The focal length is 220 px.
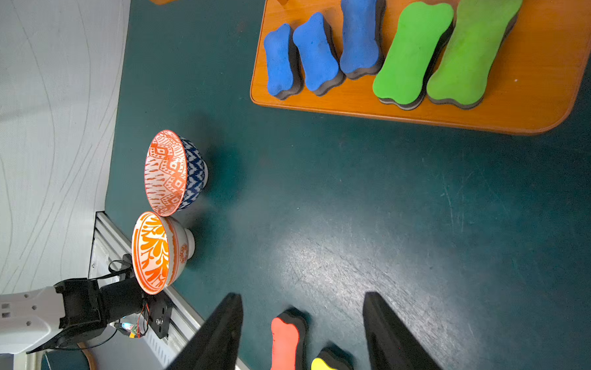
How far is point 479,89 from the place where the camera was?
0.512 ft

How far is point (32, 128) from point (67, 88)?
10.3cm

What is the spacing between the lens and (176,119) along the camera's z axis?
41.0 centimetres

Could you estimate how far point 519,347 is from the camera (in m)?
0.162

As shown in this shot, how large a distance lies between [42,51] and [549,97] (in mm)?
770

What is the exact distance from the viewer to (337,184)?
24.0cm

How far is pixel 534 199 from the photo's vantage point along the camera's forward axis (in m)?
0.160

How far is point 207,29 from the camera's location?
0.369 m

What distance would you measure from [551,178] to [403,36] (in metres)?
0.144

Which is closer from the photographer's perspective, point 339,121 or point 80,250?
point 339,121

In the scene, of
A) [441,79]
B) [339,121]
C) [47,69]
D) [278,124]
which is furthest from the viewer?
[47,69]

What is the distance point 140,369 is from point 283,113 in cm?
56.1

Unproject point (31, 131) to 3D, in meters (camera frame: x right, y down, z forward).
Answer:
(-0.556, -0.105, 0.462)

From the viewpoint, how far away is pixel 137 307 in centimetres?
41.6

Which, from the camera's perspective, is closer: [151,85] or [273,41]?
[273,41]

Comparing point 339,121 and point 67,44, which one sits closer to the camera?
point 339,121

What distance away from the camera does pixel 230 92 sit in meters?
0.334

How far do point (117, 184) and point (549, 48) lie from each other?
73.3cm

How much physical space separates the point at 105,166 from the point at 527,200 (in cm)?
78.7

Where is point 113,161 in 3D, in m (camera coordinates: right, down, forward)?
(-0.469, -0.056, 0.565)

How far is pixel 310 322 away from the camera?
0.252 meters

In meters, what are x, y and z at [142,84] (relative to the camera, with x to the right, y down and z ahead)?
(-0.341, -0.210, 0.489)

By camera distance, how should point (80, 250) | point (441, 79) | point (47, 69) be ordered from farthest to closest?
point (80, 250) > point (47, 69) > point (441, 79)
